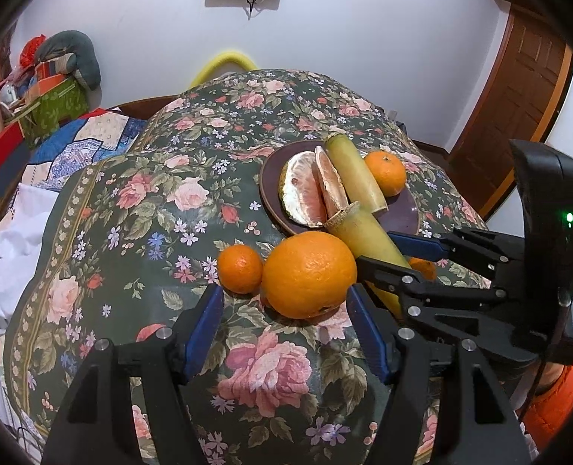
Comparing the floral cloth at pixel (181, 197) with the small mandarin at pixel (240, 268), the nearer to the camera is the small mandarin.
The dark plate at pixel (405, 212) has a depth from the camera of 10.1 inches.
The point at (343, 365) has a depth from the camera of 5.5 inches.
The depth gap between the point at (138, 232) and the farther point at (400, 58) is 37.5 inches.
